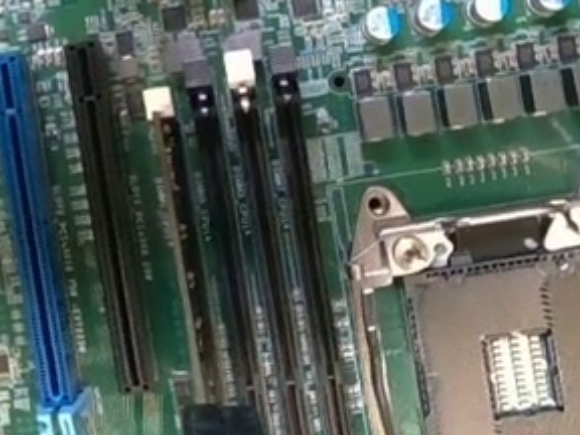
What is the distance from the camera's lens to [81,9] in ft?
0.66

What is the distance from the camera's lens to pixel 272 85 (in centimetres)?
19.3

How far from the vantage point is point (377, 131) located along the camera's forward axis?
0.20 metres

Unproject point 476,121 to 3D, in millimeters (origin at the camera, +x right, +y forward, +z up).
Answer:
(45, 204, 24)

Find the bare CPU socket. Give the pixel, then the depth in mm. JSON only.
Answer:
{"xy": [512, 341], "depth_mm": 216}

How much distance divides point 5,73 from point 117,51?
3.0 cm

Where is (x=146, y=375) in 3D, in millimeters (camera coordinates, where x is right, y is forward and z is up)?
(-37, 203, -40)

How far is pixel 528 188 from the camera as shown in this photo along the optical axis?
0.697ft

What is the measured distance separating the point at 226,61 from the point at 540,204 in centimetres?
8.6

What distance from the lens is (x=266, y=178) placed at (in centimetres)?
20.4

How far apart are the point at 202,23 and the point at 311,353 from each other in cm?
9.0

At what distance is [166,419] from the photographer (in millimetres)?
213

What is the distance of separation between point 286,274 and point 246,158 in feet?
0.10

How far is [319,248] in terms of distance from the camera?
0.676 ft

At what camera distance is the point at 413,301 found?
21.2cm
